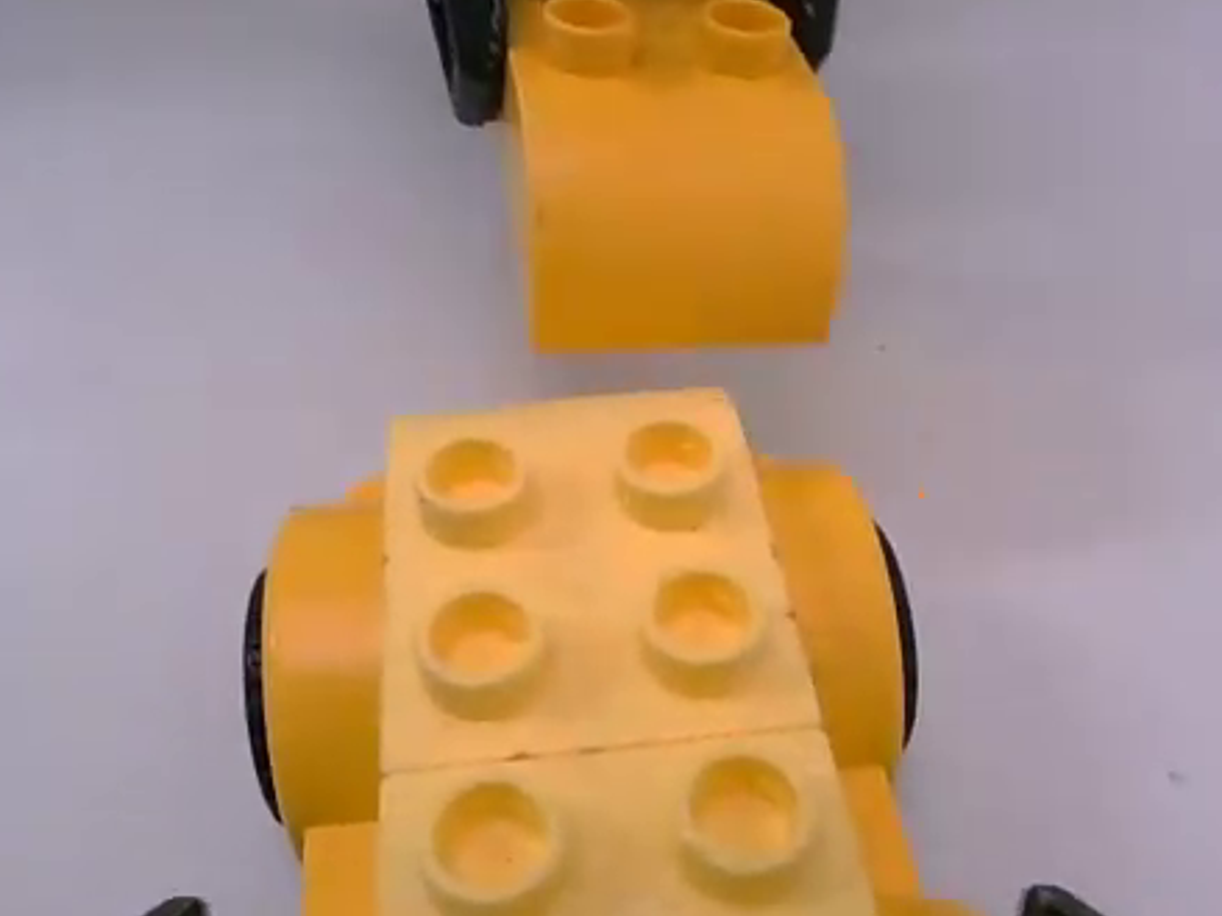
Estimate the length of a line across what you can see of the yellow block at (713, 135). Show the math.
True span ≈ 3.3 cm
Edge pixels: (511, 142), (837, 131)
Apparent span = √((837 − 511)² + (142 − 131)²) = 326 px
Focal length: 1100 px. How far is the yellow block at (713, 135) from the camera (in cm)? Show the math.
Depth = focal length × true span / apparent span = 1100 × 3.3 / 326 = 11.1 cm
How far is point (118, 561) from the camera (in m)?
0.141
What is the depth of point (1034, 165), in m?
0.200
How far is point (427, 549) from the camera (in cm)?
8.9
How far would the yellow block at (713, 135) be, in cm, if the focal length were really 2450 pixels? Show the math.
Depth = focal length × true span / apparent span = 2450 × 3.3 / 326 = 24.8 cm
